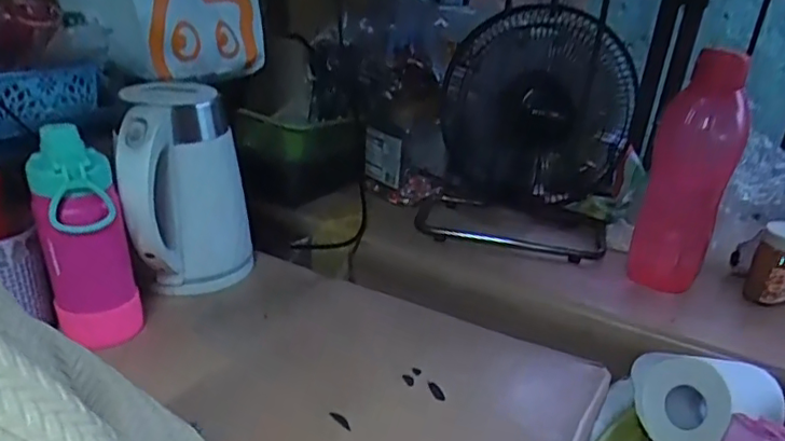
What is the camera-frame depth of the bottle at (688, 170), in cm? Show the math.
Opposite edges: (731, 50), (652, 290)
Real size across the view ~ 33.7 cm
Apparent size = sqrt((731 - 652)**2 + (290 - 50)**2) = 253 px
Focal length ~ 620 px
Distance = focal length * real size / apparent size = 620 * 33.7 / 253 = 82.6 cm
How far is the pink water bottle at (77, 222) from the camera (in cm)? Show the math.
Opposite edges: (56, 123), (108, 348)
Real size across the view ~ 21.9 cm
Apparent size = sqrt((108 - 56)**2 + (348 - 123)**2) = 231 px
Distance = focal length * real size / apparent size = 620 * 21.9 / 231 = 58.8 cm
